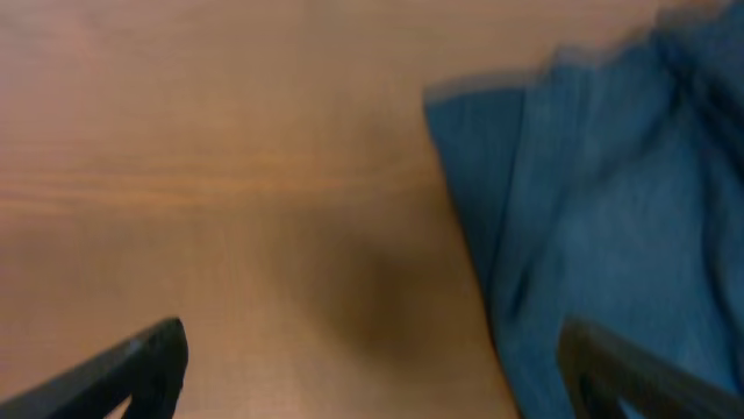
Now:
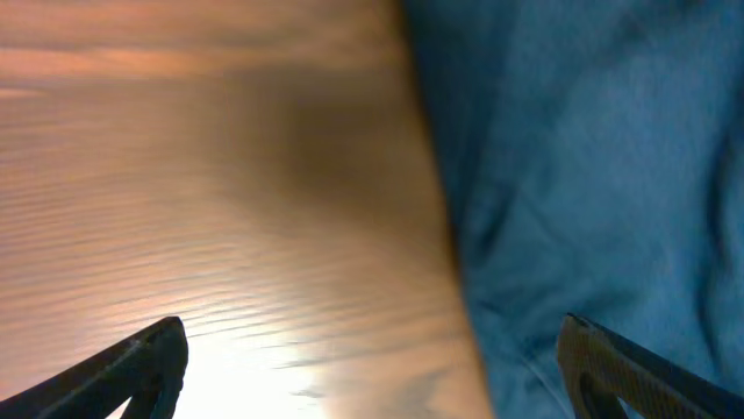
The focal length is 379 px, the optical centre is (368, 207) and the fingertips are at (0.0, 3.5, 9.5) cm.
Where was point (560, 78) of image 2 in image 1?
[561, 193]
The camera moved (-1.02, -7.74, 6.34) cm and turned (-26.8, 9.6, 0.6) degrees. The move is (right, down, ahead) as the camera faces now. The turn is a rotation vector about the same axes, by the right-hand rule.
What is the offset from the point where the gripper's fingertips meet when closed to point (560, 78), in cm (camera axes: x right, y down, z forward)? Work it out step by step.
Same point in image 1: (561, 193)
Lens distortion: small
Without the rotation = (561, 193) rotated by (26.8, -9.6, -0.6) degrees = (505, 4)
Parallax in y = 4 − 78 = -74 px
Pixels from centre = 4 − 207 = -203 px
Depth = (focal length × move down − pixels from centre × move ahead) / parallax = (379 × (-7.74) − (-203) × 6.34) / (-74) = (-2933.46 − (-1287.02)) / (-74) = -1646.44 / (-74) = 22.2 cm
Right of the camera ≈ 11.4 cm
Down from the camera ≈ -7.7 cm
From the fingertips = (right, down, depth) − fingertips = (11.4, -7.7, 22.2) − (0.0, 3.5, 9.5) = (11.4, -11.2, 12.7) cm
Would the fingertips close on that exact spot? no
